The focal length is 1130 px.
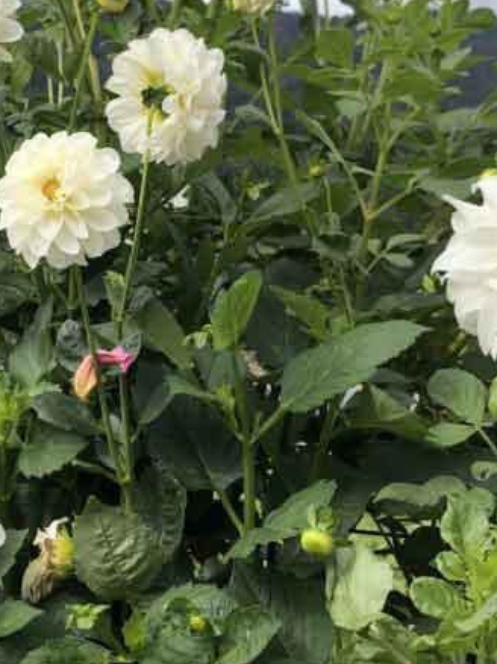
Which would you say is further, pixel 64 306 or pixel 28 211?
pixel 64 306

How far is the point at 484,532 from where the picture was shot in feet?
2.21

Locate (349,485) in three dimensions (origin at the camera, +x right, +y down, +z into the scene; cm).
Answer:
(8, 12, 93)

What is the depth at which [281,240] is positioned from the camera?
3.40 ft

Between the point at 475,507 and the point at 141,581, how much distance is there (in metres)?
0.25

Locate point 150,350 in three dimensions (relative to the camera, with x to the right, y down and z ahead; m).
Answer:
(-0.08, 0.02, 0.92)

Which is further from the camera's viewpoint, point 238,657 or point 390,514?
point 390,514

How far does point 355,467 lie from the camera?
995mm

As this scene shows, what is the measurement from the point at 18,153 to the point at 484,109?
1.56 feet

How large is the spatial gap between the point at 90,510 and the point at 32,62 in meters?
0.41

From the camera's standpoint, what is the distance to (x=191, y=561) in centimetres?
95

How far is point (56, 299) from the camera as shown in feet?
3.03

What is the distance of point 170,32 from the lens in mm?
837

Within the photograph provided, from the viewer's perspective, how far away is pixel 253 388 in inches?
38.1

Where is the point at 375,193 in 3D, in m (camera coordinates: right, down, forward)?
(0.11, -0.12, 0.96)

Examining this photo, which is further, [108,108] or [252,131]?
[252,131]

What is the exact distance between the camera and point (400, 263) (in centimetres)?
97

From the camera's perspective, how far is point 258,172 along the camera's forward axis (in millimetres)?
1230

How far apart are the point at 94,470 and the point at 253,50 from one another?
0.39 meters

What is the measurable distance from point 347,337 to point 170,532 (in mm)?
197

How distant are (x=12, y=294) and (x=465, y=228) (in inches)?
16.5
